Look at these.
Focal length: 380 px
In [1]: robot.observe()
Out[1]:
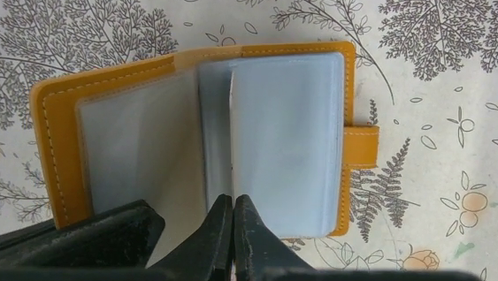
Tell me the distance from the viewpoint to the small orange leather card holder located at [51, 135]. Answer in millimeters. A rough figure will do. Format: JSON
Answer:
{"value_mm": 109}
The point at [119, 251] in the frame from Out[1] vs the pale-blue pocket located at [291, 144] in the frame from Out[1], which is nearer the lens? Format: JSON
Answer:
{"value": "point at [119, 251] in the frame from Out[1]"}
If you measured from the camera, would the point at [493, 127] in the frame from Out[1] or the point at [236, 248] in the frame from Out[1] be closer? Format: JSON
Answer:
{"value": "point at [236, 248] in the frame from Out[1]"}
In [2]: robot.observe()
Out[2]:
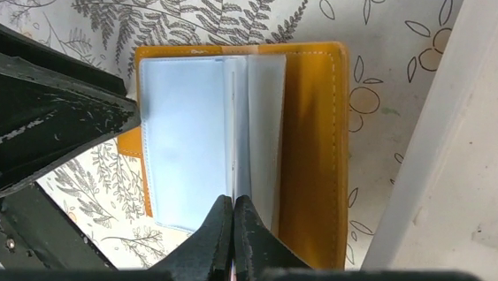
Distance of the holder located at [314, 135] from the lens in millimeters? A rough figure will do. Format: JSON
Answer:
{"value_mm": 155}
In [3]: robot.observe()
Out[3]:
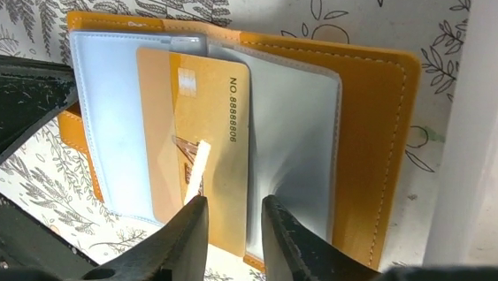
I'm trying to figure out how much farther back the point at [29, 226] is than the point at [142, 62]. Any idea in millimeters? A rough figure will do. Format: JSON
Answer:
{"value_mm": 128}
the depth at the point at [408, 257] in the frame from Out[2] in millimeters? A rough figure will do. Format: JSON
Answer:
{"value_mm": 163}
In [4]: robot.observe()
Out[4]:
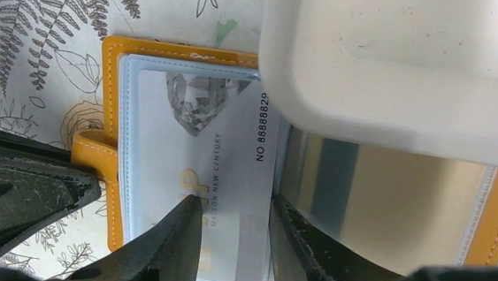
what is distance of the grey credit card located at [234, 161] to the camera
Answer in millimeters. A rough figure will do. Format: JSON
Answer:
{"value_mm": 141}
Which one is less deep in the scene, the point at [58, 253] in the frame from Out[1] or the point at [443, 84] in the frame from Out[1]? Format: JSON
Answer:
{"value": "point at [58, 253] in the frame from Out[1]"}
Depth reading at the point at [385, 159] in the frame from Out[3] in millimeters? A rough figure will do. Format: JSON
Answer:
{"value_mm": 125}
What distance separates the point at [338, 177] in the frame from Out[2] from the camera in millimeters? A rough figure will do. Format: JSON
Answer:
{"value_mm": 153}
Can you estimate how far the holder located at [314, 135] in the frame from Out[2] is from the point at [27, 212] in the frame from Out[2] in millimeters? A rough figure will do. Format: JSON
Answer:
{"value_mm": 281}
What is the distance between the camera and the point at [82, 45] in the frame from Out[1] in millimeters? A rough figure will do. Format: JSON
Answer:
{"value_mm": 213}
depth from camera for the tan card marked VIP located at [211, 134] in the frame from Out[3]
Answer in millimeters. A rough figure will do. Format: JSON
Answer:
{"value_mm": 149}
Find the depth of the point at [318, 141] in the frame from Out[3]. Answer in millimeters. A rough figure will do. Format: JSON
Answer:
{"value_mm": 129}
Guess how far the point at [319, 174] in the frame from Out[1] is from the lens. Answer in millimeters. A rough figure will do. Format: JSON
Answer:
{"value_mm": 182}
